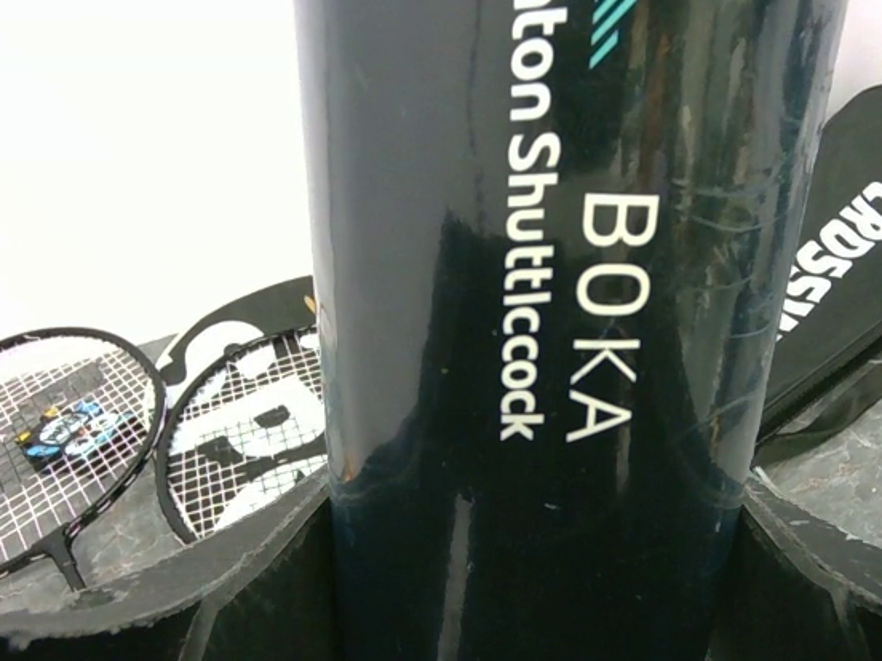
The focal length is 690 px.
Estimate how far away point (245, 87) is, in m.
0.528
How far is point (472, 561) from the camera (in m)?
0.086
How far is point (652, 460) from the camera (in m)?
0.083
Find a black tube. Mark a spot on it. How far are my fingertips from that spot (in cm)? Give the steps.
Where the fingertips would meet: pixel (533, 465), depth ~ 14.9 cm
Black tube: pixel (563, 136), depth ~ 6.8 cm
Ahead = object depth - fingertip depth = 6.8 - 14.9 = -8.1 cm
Right of the fingertips ~ 0.4 cm
Down from the fingertips ~ -4.2 cm
Straight-line distance = sqrt(ahead**2 + right**2 + down**2) = sqrt((-8.1)**2 + 0.4**2 + (-4.2)**2) = 9.1 cm
